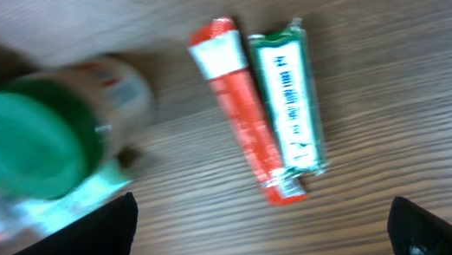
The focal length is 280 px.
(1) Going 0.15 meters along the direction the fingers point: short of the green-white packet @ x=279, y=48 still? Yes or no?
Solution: No.
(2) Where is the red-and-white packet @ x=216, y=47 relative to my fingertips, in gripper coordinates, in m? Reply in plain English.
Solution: In the gripper's frame, the offset from the fingertips to the red-and-white packet @ x=216, y=47 is 0.032 meters left, 0.029 meters up and 0.116 meters forward.
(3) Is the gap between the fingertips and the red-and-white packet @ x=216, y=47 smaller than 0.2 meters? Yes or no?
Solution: Yes.
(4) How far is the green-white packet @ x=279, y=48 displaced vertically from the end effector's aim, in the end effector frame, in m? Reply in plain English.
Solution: To bring the jaws onto the green-white packet @ x=279, y=48 vertically in the wrist view, the gripper should travel 0.034 meters up.
